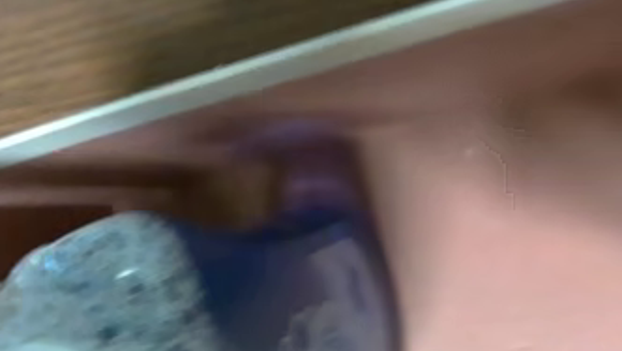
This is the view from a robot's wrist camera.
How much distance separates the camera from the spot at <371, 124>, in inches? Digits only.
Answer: 7.4
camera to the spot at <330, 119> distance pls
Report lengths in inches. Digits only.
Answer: 7.1
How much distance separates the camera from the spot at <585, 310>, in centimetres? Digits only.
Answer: 16.2
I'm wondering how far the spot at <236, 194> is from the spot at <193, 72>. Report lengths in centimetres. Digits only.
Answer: 4.7
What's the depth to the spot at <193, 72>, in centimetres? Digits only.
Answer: 22.1
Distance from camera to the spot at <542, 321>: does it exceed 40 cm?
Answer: No.
